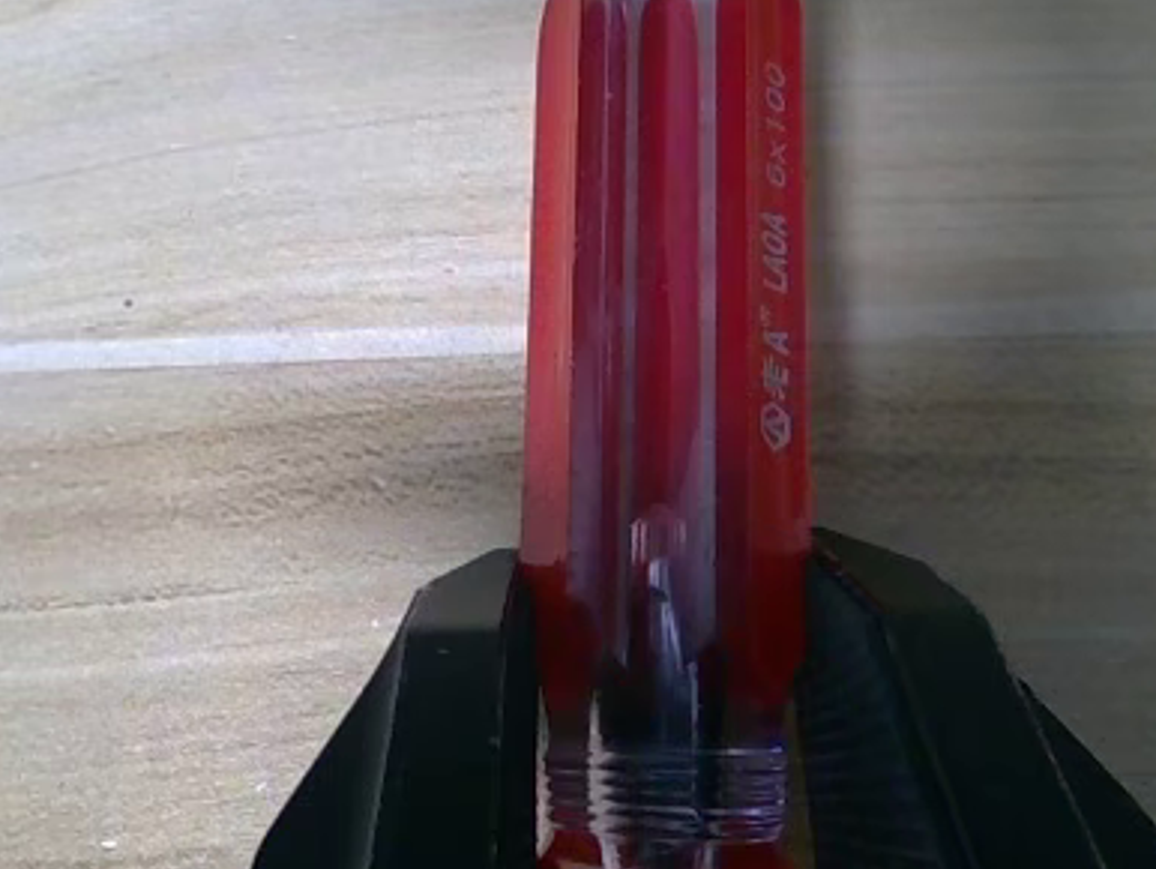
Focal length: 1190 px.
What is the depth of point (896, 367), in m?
0.11
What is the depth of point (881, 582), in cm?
8.5
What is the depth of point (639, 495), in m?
0.09
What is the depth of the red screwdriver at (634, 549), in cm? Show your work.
Actual size ≈ 2.2 cm
Edges: (522, 550), (807, 548)
Size in the image = √((807 − 522)² + (550 − 548)²) = 285 px
Distance = focal length × actual size ÷ size in the image = 1190 × 2.2 ÷ 285 = 9.2 cm
